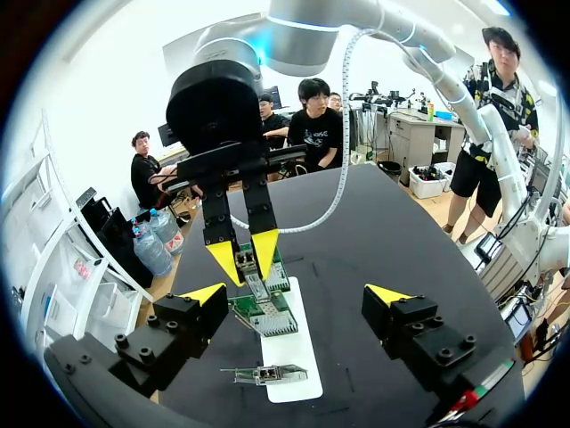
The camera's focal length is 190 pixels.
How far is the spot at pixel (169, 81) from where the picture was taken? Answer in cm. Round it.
187
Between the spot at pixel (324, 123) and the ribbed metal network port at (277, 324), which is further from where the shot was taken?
spot at pixel (324, 123)
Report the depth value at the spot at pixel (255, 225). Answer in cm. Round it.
16
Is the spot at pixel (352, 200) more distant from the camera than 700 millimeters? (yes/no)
No.
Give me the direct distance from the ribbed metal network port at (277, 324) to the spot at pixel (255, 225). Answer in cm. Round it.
15
